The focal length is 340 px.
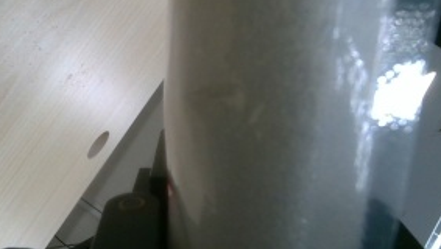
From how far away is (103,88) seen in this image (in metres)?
0.403

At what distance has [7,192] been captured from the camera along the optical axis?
1.072 feet

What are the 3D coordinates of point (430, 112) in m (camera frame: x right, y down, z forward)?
(1.034, -0.057, 1.750)

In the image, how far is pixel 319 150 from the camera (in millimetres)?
55

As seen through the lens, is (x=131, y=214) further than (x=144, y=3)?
No

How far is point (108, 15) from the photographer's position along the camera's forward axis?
1.044ft

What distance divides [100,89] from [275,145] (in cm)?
37.8

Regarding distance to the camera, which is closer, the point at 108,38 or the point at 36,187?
the point at 108,38

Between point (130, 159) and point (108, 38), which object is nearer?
point (108, 38)

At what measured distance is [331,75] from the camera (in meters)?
0.053

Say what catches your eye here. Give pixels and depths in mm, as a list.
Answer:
- bag (286, 128): 55 mm

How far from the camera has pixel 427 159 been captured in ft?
5.511

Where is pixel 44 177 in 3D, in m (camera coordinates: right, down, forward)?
(-0.212, 0.065, 0.390)

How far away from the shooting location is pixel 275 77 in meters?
0.054

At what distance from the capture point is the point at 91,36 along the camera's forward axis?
0.313m

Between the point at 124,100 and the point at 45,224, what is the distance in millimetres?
222

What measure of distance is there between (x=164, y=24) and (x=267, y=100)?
449mm

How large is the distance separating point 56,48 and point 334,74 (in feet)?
0.900
